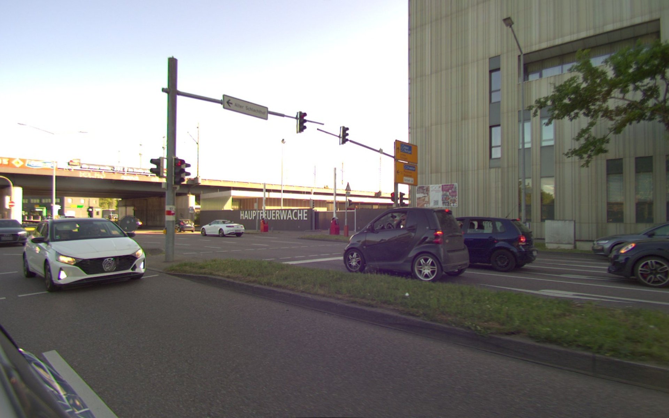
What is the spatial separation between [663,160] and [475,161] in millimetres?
9950

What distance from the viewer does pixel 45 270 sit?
7273 millimetres

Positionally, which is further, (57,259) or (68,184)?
(68,184)

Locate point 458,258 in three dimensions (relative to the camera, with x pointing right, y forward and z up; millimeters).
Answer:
(2666, 7155, -1007)

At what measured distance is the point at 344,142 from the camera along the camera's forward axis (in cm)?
1712

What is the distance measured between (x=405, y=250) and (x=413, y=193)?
22.0 metres

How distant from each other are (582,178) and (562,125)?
3.46m

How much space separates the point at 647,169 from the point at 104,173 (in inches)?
2117

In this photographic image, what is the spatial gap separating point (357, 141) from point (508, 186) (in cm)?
1240

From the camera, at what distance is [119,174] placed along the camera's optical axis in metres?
46.7

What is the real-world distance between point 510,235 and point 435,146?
64.6 feet

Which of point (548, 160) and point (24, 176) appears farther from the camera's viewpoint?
point (24, 176)

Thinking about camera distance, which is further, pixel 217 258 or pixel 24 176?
pixel 24 176

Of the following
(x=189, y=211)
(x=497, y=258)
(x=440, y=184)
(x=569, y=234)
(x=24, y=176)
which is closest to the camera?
(x=497, y=258)

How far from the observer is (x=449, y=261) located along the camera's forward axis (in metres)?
6.82

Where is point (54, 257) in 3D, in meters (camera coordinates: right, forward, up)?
(-5.96, 7.53, -1.04)

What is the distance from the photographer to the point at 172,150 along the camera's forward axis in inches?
423

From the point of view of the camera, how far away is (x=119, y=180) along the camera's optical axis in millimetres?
45745

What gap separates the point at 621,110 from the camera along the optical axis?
16.7 meters

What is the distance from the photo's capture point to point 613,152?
20264 millimetres

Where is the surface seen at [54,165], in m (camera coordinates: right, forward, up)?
(-32.66, 41.26, 4.83)

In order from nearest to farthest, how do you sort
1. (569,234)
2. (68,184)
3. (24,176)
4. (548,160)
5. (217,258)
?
(217,258), (569,234), (548,160), (24,176), (68,184)

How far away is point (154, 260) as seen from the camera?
36.2ft
